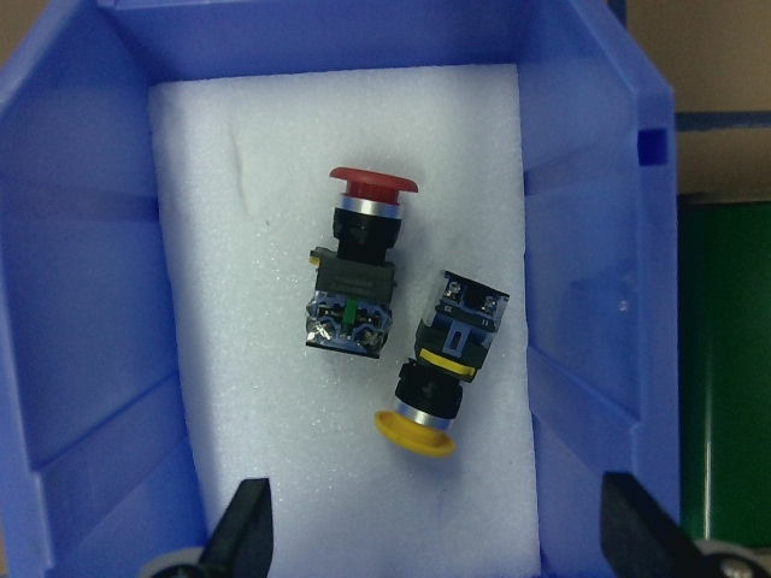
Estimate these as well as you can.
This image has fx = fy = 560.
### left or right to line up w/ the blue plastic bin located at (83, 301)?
Left for the blue plastic bin located at (83, 301).

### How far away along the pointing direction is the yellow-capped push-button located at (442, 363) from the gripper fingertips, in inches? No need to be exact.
Around 3 in to go.

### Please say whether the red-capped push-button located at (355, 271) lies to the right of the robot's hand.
no

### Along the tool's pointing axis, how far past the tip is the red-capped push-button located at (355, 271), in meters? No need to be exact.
0.08 m in the pointing direction.

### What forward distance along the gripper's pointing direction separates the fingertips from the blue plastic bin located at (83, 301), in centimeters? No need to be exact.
I'd say 4 cm.

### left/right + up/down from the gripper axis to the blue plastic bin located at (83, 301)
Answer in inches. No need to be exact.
The gripper should go 5 in left and 2 in up.

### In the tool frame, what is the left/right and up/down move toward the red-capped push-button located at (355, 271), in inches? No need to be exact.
It's 1 in left and 2 in up.

